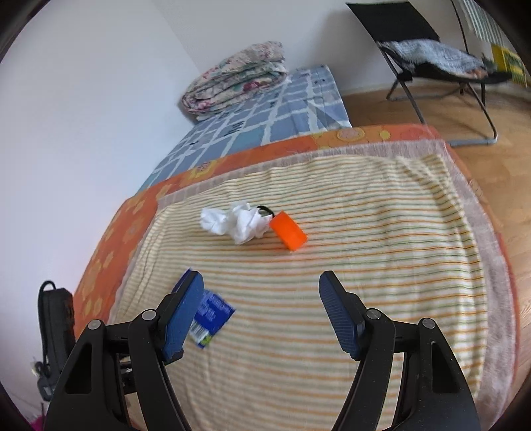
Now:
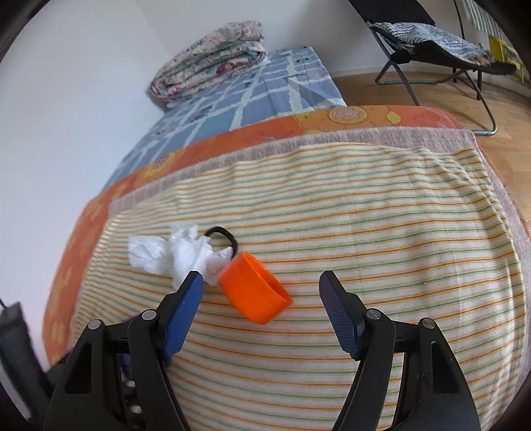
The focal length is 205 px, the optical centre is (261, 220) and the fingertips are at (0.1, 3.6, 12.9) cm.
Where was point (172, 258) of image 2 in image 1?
[235, 221]
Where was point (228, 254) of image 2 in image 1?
[269, 219]
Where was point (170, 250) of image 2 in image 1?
[233, 216]
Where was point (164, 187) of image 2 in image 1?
[214, 185]
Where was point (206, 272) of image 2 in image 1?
[256, 229]
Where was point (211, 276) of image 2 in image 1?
[259, 232]
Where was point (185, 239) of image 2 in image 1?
[243, 209]
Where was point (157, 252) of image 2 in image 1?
[222, 218]
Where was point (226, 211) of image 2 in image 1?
[266, 197]
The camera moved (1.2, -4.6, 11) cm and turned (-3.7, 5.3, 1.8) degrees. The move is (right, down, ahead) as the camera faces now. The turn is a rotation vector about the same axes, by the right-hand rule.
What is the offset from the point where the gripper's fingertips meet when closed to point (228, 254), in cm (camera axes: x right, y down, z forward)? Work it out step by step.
Same point in image 1: (269, 219)
Lens distortion: small
With the camera's turn undone = (269, 219) rotated by (3.7, -5.3, -1.8) degrees = (250, 206)
Disparity in y = 206 - 254 = -48 px
Pixels from centre = 206 - 220 = -14 px
Depth = (focal length · move down - pixels from centre · move ahead) / disparity = (205 · (-4.6) - (-14) · 11) / (-48) = (-943 - (-154)) / (-48) = -789 / (-48) = 16.4 cm
Right of the camera = (x - centre x) · depth / focal length = (228 - 261) · 16.4 / 205 = -2.6 cm
Down from the camera = (y - centre y) · depth / focal length = (254 - 220) · 16.4 / 205 = 2.7 cm
From the fingertips = (right, down, depth) - fingertips = (-2.6, 2.7, 16.4) - (0.1, 3.6, 12.9) = (-2.7, -0.9, 3.5) cm
Between the fingers? no
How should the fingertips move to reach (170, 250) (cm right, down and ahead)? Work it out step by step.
Same point in image 1: (233, 216)
Lens distortion: small
With the camera's turn undone = (233, 216) rotated by (3.7, -5.3, -1.8) degrees = (213, 204)
Disparity in y = 204 - 250 = -46 px
Pixels from centre = 204 - 220 = -16 px
Depth = (focal length · move down - pixels from centre · move ahead) / disparity = (205 · (-4.6) - (-16) · 11) / (-46) = (-943 - (-176)) / (-46) = -767 / (-46) = 16.7 cm
Right of the camera ≈ -8.1 cm
Down from the camera ≈ 2.7 cm
From the fingertips = (right, down, depth) - fingertips = (-8.1, 2.7, 16.7) - (0.1, 3.6, 12.9) = (-8.2, -0.9, 3.8) cm
Between the fingers? no
